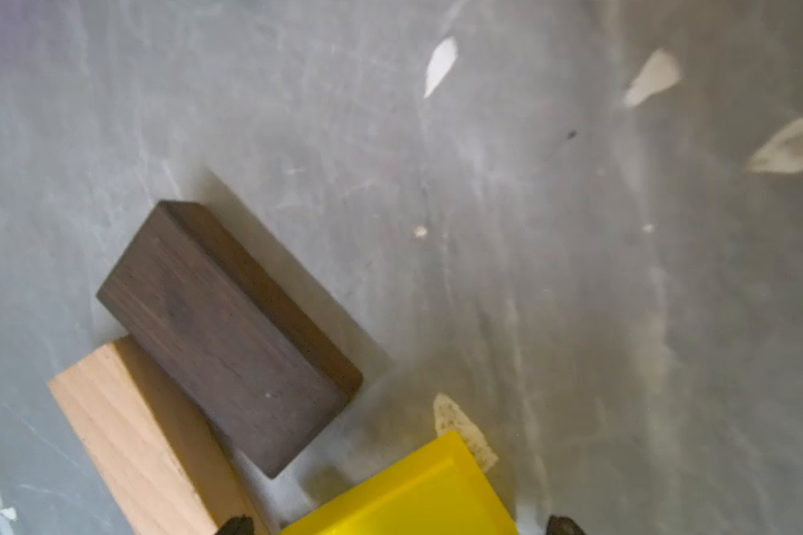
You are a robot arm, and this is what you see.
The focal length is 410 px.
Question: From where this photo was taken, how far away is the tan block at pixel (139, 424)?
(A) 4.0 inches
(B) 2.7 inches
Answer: A

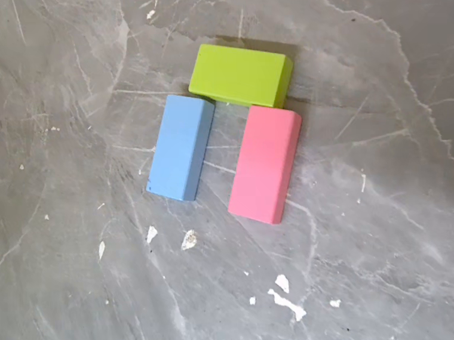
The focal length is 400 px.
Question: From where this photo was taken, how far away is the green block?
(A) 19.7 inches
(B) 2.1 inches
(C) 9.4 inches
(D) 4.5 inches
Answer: C

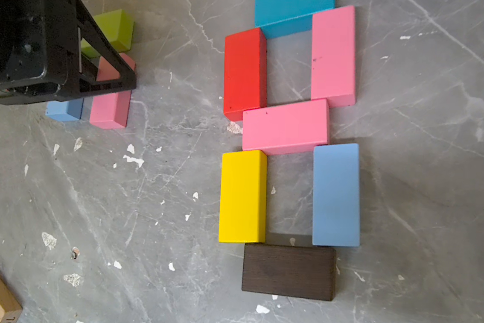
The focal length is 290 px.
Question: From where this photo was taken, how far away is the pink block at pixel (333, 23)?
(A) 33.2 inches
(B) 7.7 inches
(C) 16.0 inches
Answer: B

